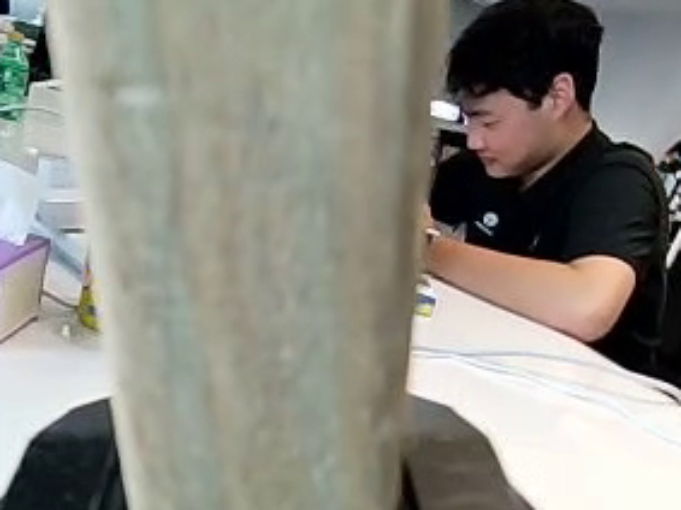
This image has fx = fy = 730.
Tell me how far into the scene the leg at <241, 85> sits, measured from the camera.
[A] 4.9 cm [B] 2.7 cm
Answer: A
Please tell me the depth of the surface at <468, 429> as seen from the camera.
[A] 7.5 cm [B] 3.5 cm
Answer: A
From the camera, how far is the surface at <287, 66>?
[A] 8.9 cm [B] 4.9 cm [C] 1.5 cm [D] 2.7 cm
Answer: B
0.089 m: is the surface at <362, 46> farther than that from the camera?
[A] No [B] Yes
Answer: A
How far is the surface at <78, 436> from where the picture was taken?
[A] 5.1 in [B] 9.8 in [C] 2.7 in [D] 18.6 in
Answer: C
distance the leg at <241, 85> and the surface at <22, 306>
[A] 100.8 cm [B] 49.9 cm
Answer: B
